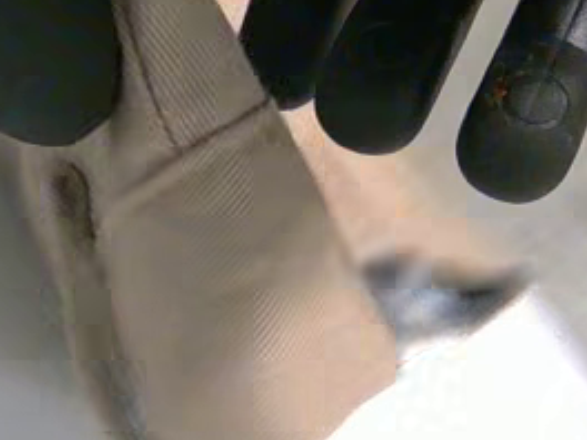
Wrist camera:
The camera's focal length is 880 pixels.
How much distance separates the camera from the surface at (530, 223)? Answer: ~0.548 m.
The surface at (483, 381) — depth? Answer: ~0.428 m.
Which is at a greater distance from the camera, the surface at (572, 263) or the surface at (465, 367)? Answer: The surface at (572, 263).
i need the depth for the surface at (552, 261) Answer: ~0.545 m.
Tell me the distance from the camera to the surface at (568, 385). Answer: ~0.502 m.
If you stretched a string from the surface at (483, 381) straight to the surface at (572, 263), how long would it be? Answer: ~0.145 m.
